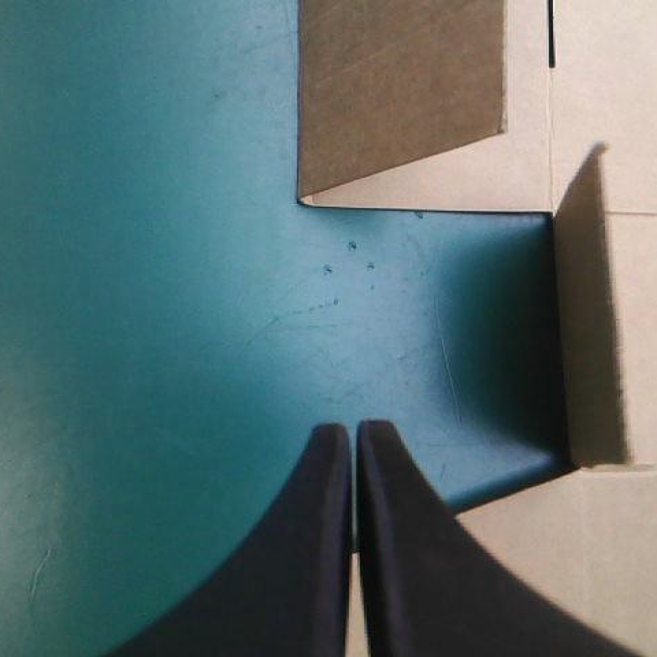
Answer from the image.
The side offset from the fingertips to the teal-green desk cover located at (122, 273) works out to 0.084 meters left.
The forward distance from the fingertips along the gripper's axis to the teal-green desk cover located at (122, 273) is 0.139 meters.
